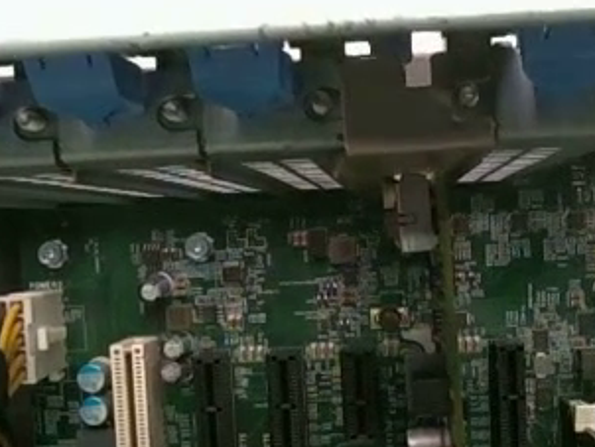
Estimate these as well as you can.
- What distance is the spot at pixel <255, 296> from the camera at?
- about 21.9 cm
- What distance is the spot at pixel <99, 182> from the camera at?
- about 14.4 cm
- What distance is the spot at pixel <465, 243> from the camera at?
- about 21.2 cm
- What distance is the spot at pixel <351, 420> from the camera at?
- about 20.4 cm
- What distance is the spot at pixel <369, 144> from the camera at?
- about 10.8 cm
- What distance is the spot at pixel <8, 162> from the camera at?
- about 11.5 cm
